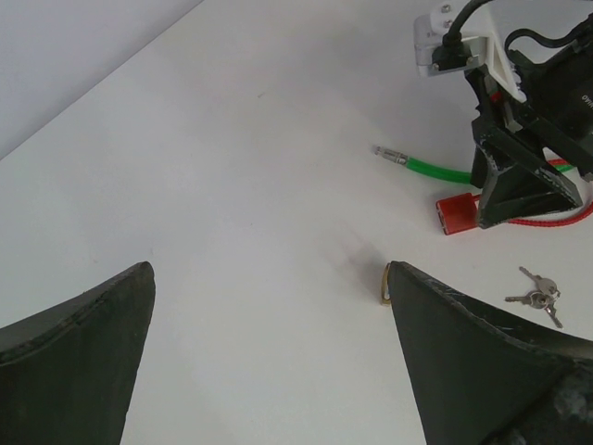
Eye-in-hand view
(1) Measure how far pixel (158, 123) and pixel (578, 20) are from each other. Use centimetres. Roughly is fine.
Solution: 47cm
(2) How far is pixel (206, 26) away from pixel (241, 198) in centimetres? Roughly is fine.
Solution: 25cm
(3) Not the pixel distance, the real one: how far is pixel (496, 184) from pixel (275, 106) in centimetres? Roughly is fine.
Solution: 26cm
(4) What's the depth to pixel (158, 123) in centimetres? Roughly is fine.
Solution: 49cm
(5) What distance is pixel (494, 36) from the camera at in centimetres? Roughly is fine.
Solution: 24cm
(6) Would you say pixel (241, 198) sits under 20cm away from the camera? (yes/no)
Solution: no
